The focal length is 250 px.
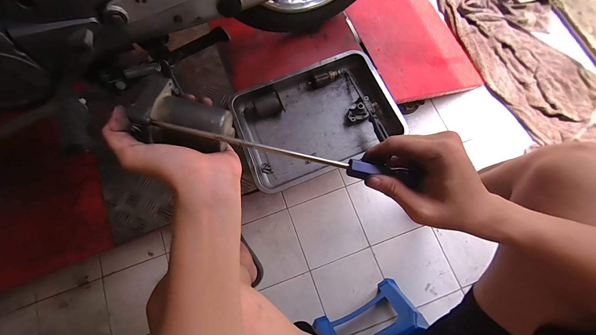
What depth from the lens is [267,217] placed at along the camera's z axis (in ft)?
2.62

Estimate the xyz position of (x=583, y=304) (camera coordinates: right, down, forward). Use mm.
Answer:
(292, 140, 257)

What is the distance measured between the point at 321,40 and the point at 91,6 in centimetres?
54.0

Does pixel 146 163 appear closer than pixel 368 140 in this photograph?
Yes

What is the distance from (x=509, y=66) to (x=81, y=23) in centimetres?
119.3

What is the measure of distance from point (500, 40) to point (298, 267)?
1.05 metres

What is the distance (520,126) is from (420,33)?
462mm

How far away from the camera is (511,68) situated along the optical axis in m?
0.89

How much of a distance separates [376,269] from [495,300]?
42.1 cm

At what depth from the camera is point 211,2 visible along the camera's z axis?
1.456ft

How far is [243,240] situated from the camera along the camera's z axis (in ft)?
2.55

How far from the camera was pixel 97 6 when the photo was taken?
1.198ft

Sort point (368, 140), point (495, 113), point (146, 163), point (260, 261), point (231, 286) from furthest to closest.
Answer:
point (495, 113) → point (260, 261) → point (368, 140) → point (231, 286) → point (146, 163)

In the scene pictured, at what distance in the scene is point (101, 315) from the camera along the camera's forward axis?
734 millimetres

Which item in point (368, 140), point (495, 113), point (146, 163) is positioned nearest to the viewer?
point (146, 163)

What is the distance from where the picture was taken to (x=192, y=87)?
2.363 ft

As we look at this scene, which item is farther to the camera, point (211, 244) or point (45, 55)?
point (45, 55)

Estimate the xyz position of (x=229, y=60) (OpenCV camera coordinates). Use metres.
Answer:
(-0.197, -0.310, 0.729)

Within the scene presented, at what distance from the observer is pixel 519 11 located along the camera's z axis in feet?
3.03

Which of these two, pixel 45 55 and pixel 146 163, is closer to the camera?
pixel 146 163

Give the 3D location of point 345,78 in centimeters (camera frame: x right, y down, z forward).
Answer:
(13.0, -24.7, 69.5)

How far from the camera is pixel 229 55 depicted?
732mm

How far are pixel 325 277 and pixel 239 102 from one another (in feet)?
1.86
